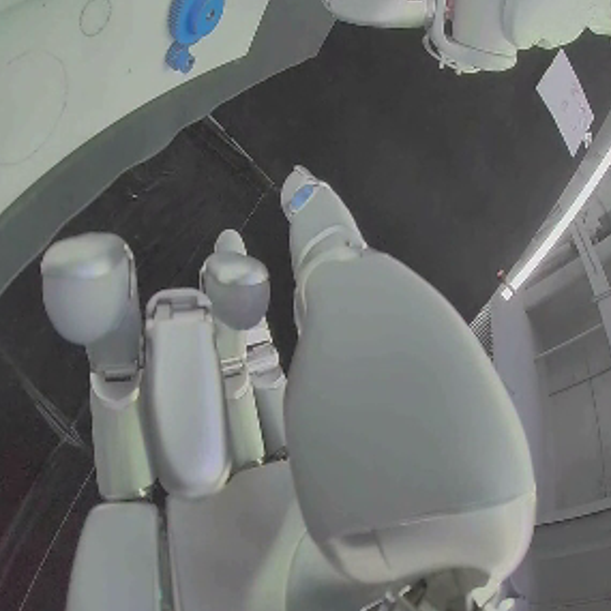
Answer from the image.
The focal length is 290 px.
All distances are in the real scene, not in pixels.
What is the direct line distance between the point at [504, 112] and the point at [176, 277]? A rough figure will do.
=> Just about 116 centimeters.
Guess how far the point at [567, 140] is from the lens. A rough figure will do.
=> Estimated at 77 centimeters.
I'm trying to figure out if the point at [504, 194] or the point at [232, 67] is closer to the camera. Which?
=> Going with the point at [232, 67].
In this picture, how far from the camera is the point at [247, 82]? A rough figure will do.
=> It's about 41 centimeters away.
